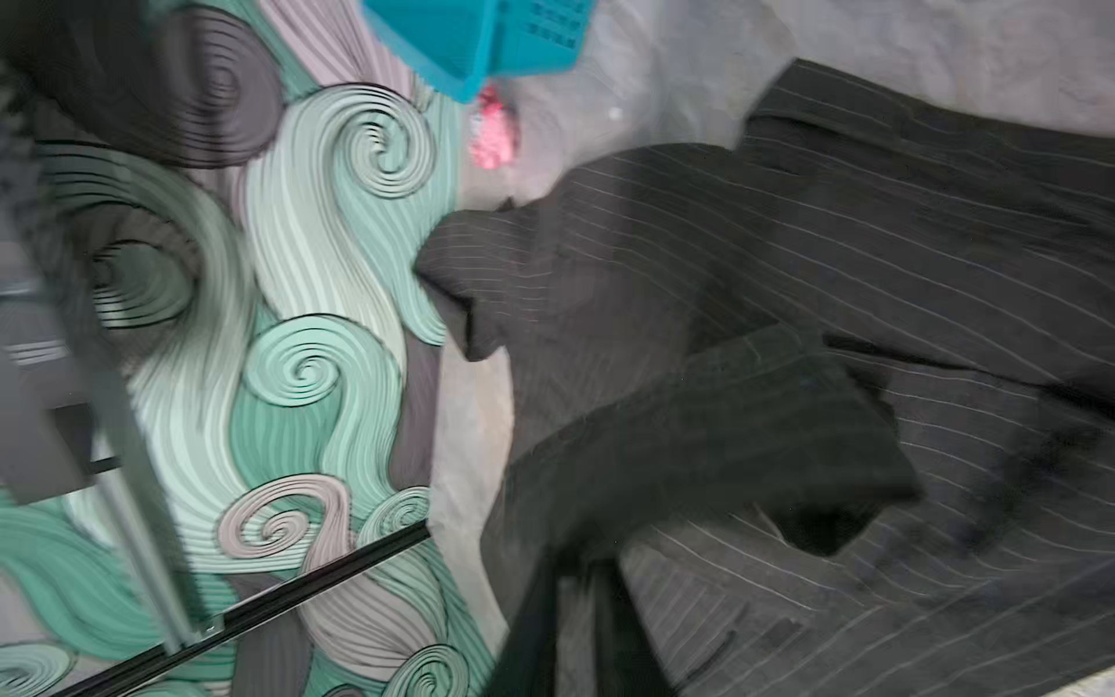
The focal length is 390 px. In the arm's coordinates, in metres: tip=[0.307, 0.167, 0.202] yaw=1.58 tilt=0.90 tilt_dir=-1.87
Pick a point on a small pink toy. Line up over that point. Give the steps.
Small pink toy: pixel (493, 143)
Spot straight below the gripper: (834, 387)
Error right in the picture ≈ -0.297 m
Error up in the picture ≈ 0.162 m
Picture right, in the arm's axes = (cos(yaw), sin(yaw)) = (cos(1.58), sin(1.58)) = (-0.009, 1.000)
Picture up, in the arm's axes = (-sin(yaw), cos(yaw)) = (-1.000, -0.009)
Move = error right × picture right + error up × picture up = -0.297 × (-0.009, 1.000) + 0.162 × (-1.000, -0.009) = (-0.159, -0.298) m
Goal = tip + move = (0.307, 0.167) + (-0.159, -0.298) = (0.148, -0.131) m
Length of the move = √((-0.159)² + (-0.298)²) = 0.338 m
Already lined up (within 0.02 m)? 0.338 ≥ 0.02, so no
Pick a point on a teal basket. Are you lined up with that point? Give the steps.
Teal basket: pixel (497, 39)
Spot straight below the gripper: (834, 387)
Error right in the picture ≈ -0.182 m
Error up in the picture ≈ 0.191 m
Picture right, in the arm's axes = (cos(yaw), sin(yaw)) = (cos(1.58), sin(1.58)) = (-0.009, 1.000)
Picture up, in the arm's axes = (-sin(yaw), cos(yaw)) = (-1.000, -0.009)
Move = error right × picture right + error up × picture up = -0.182 × (-0.009, 1.000) + 0.191 × (-1.000, -0.009) = (-0.189, -0.184) m
Goal = tip + move = (0.307, 0.167) + (-0.189, -0.184) = (0.118, -0.017) m
Length of the move = √((-0.189)² + (-0.184)²) = 0.264 m
Lined up (within 0.02 m)? 0.264 ≥ 0.02, so no
